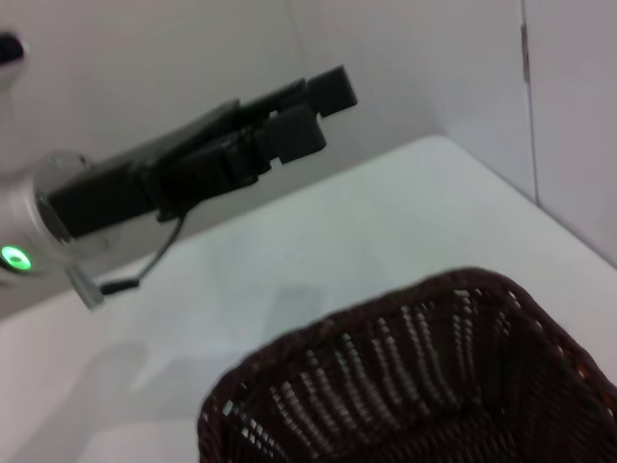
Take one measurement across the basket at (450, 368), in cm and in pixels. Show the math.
True span ≈ 18.6 cm
Edge pixels: (238, 366), (596, 366)
Span in the image = 596 - 238 = 358 px
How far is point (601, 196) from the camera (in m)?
0.42
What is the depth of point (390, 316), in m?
0.34
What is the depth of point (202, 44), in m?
0.66
